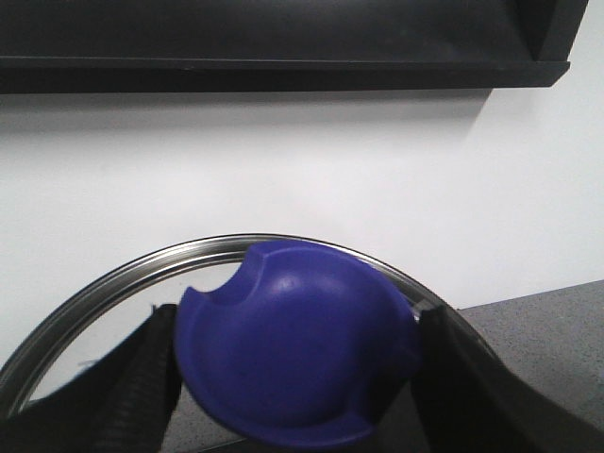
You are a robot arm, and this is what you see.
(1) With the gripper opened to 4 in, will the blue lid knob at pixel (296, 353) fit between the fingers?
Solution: yes
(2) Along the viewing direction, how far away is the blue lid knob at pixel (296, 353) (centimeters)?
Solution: 11.3
